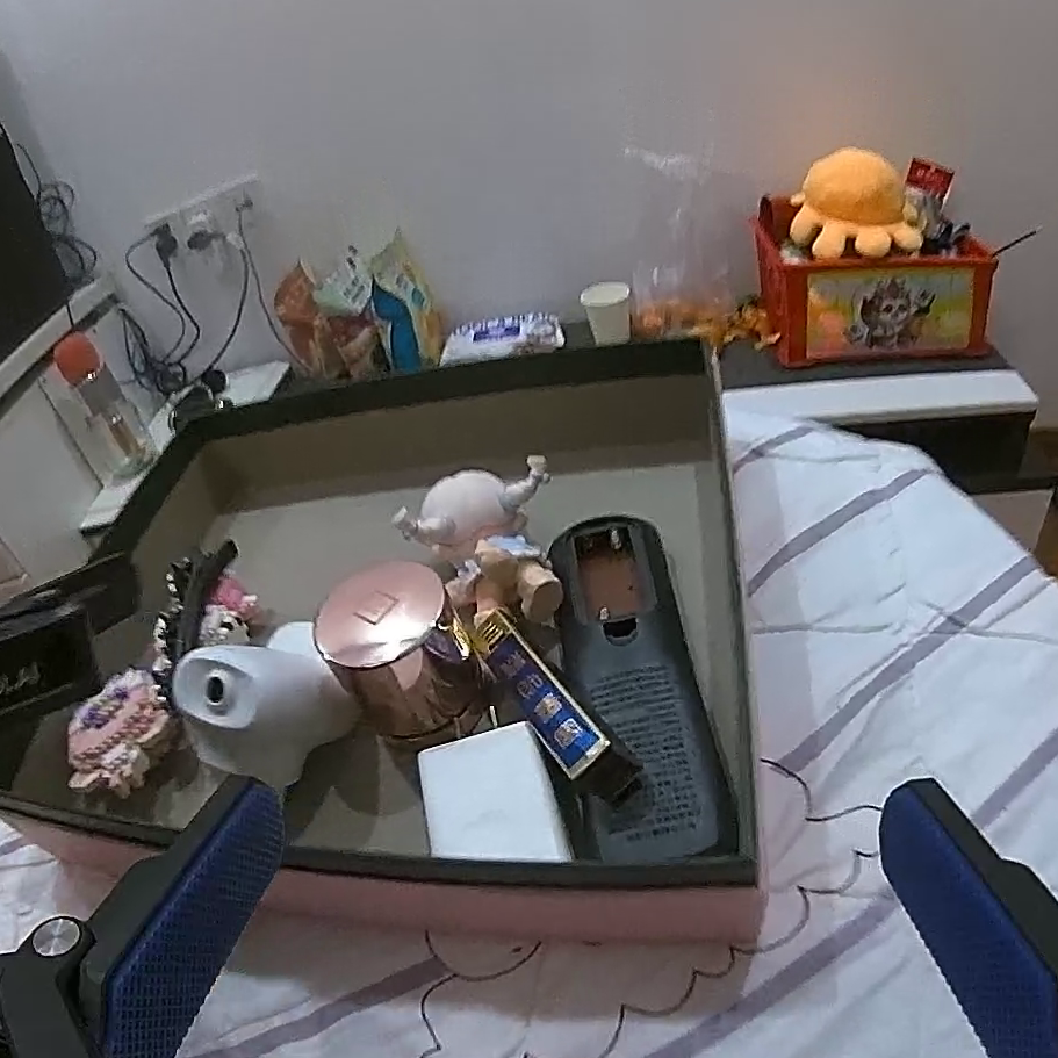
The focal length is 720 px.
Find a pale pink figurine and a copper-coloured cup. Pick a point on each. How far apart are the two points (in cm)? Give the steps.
Pale pink figurine: at (458, 502), depth ≈ 27.5 cm
Copper-coloured cup: at (387, 632), depth ≈ 21.5 cm
Difference across the image ≈ 4.8 cm
Depth difference = 27.5 − 21.5 = 6.0 cm
Distance = √(difference across the image² + depth difference²) = √(4.8² + 6.0²) = 7.7 cm
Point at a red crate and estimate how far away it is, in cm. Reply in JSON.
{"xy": [928, 308], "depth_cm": 87.1}
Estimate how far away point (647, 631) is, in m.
0.246
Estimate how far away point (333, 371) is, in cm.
110.9
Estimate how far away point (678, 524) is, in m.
0.302
